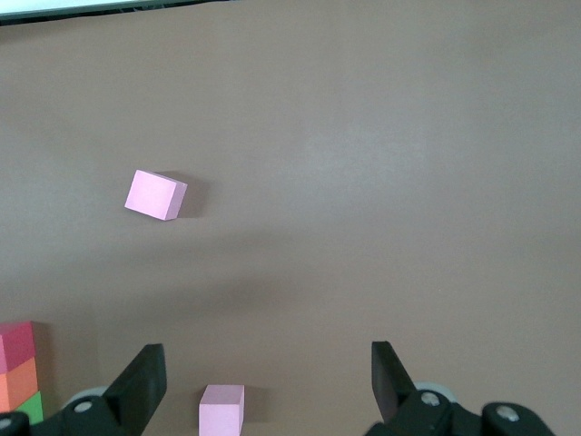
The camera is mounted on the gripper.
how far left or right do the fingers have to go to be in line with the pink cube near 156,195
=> Measured left/right from the fingertips, the pink cube near 156,195 sits 18.6cm to the left.
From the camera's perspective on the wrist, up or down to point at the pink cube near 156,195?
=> In the wrist camera image, pointing straight at the pink cube near 156,195 requires the gripper to move up.
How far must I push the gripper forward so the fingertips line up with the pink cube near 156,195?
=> The pink cube near 156,195 lies ahead of the gripper tips, along the gripper axis, by 36.4cm.
